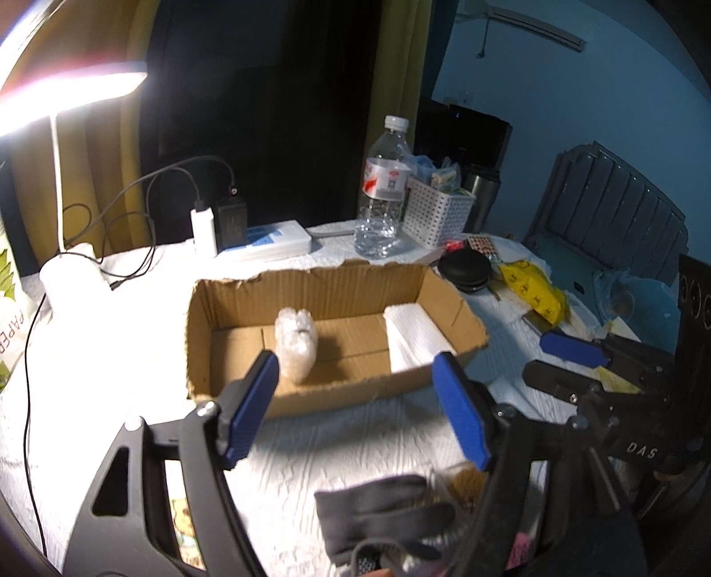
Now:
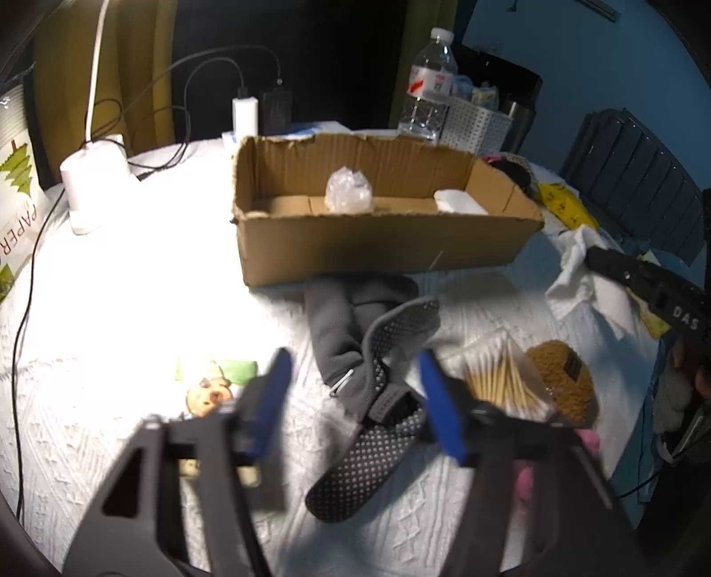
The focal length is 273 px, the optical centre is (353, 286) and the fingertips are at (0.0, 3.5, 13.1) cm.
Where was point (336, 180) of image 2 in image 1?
[281, 323]
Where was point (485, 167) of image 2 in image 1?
[436, 279]
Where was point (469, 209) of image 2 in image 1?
[417, 328]
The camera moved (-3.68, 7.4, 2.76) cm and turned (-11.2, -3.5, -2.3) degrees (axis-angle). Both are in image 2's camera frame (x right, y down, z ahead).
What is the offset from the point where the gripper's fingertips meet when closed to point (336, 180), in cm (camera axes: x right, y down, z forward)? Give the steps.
Match in image 1: (281, 323)
Lens distortion: too large to triangulate
Estimated depth ≈ 20.8 cm
Right of the camera ≈ -1.4 cm
Down from the camera ≈ -8.6 cm
Offset = (right, down, depth) − fingertips = (-1.4, -8.6, 20.8) − (0.0, 3.5, 13.1) = (-1.4, -12.1, 7.7) cm
Between the fingers? no
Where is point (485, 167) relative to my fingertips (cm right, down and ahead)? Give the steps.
Match in image 1: (436, 279)
Lens distortion: too large to triangulate
Estimated depth ≈ 26.7 cm
Right of the camera ≈ 15.3 cm
Down from the camera ≈ -13.8 cm
Offset = (right, down, depth) − fingertips = (15.3, -13.8, 26.7) − (0.0, 3.5, 13.1) = (15.3, -17.3, 13.6) cm
Between the fingers? no
